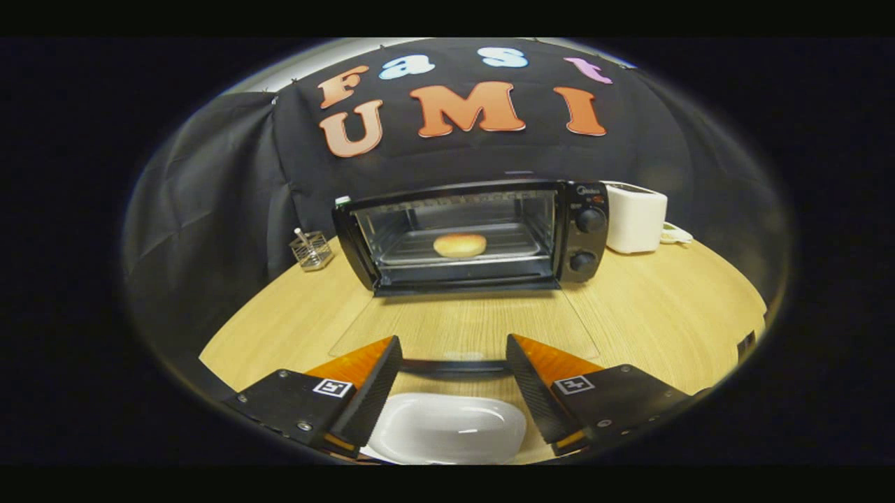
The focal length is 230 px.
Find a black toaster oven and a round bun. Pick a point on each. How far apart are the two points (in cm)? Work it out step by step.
Black toaster oven: pixel (586, 234), depth ≈ 25.0 cm
Round bun: pixel (459, 245), depth ≈ 30.2 cm
Difference across the image ≈ 15.8 cm
Depth difference = 30.2 − 25.0 = 5.2 cm
Distance = √(difference across the image² + depth difference²) = √(15.8² + 5.2²) = 16.6 cm
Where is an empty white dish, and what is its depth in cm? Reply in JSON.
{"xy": [447, 427], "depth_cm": 15.4}
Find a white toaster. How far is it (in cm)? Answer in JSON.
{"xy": [635, 217], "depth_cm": 33.3}
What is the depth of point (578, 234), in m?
0.251
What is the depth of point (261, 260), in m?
0.745
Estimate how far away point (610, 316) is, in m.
0.249
